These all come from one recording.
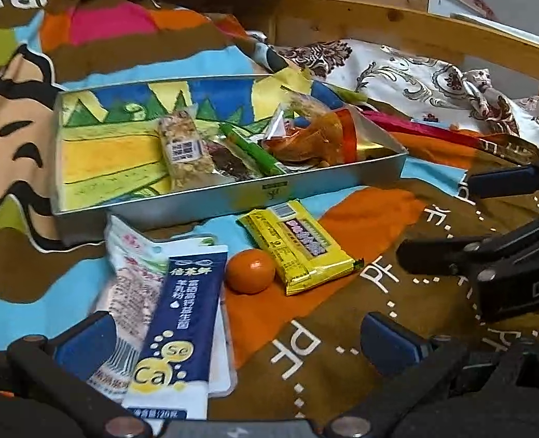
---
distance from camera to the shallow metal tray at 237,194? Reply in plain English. It's about 31.7 cm away.
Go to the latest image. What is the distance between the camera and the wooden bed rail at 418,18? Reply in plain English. Approximately 56.3 cm.
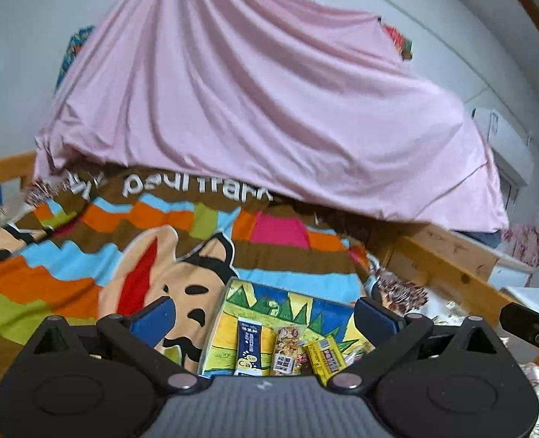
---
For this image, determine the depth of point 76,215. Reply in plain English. Close to 48.7 cm.
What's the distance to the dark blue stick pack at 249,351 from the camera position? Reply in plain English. About 39.5 cm from the camera.
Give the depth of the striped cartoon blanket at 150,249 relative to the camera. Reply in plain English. It's about 48.0 cm away.
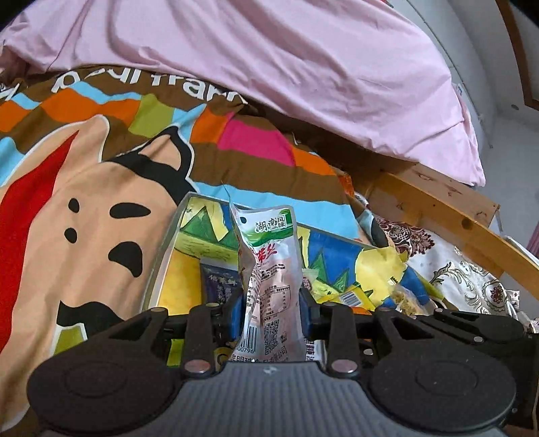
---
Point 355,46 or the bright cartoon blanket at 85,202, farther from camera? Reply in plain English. I think point 355,46.
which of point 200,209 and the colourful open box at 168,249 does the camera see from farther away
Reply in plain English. It would be point 200,209.
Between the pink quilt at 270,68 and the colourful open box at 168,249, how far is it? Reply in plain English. About 44.2 cm.
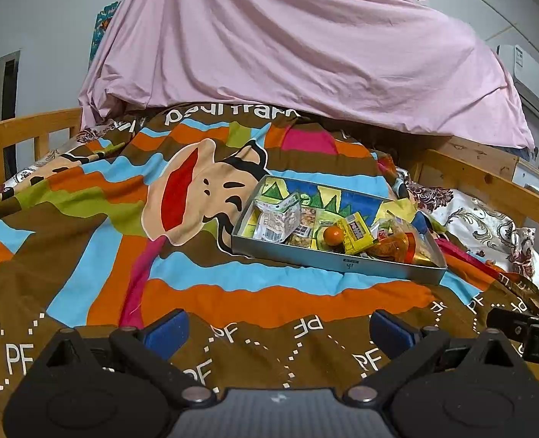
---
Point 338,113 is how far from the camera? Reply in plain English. Point 338,113 sits about 77.4 cm away.
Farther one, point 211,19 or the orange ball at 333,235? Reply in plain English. I'd go with point 211,19.
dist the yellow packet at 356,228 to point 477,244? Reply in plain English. About 26.5 cm apart.
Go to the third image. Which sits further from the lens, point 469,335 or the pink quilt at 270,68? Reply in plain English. Probably the pink quilt at 270,68.
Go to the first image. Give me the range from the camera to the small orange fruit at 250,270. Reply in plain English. Roughly 25.5 cm.
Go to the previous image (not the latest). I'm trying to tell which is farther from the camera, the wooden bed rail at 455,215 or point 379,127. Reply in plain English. Point 379,127 is the more distant one.
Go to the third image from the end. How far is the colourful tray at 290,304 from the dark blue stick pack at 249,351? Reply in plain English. Somewhere around 16.9 cm.
